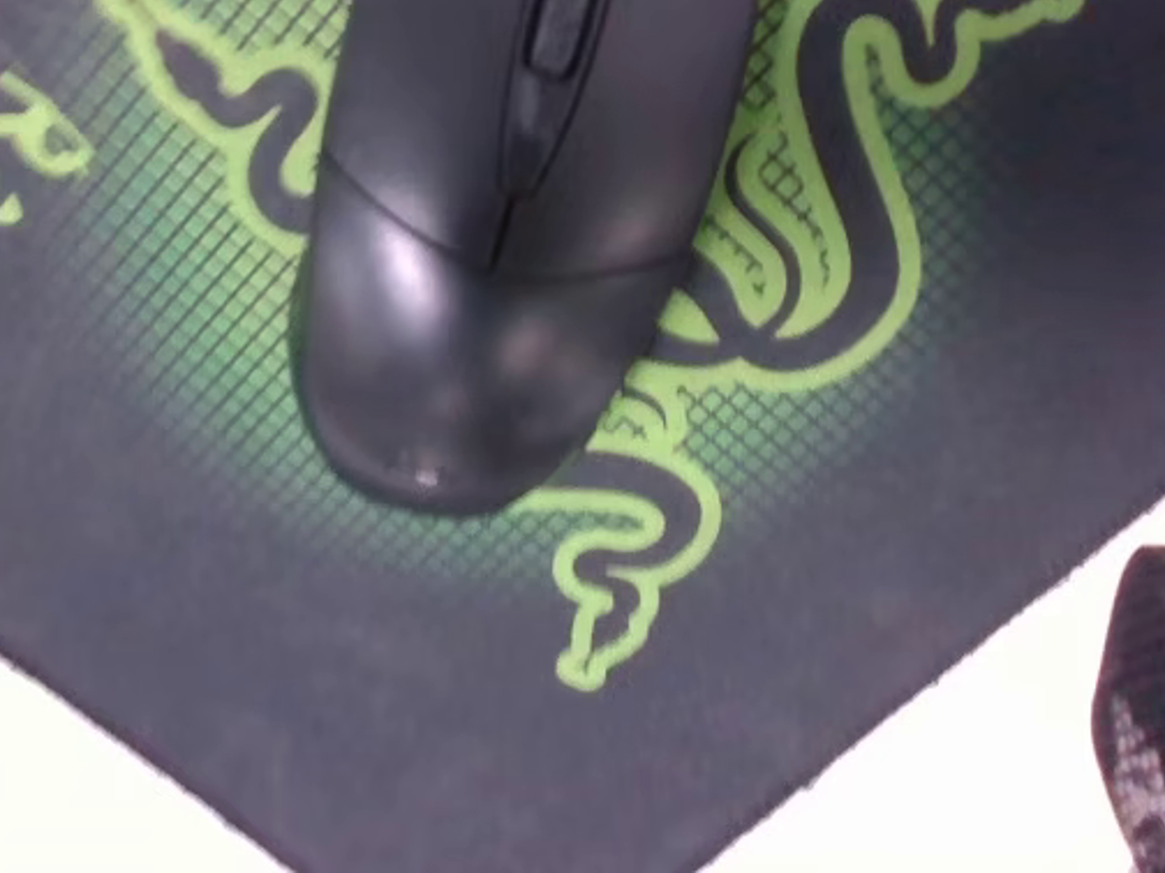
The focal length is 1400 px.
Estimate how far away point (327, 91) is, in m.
0.227
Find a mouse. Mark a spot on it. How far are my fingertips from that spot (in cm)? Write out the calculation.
Where the fingertips would meet: pixel (501, 667), depth ≈ 12.4 cm
Mouse: pixel (553, 12), depth ≈ 19.5 cm
Forward = object depth − fingertip depth = 19.5 − 12.4 = 7.1 cm
Right of the fingertips ≈ 0.9 cm
Down from the fingertips ≈ -7.4 cm
Distance = √(forward² + right² + down²) = √(7.1² + 0.9² + (-7.4)²) = 10.3 cm
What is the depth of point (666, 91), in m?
0.200
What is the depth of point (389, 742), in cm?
27.3
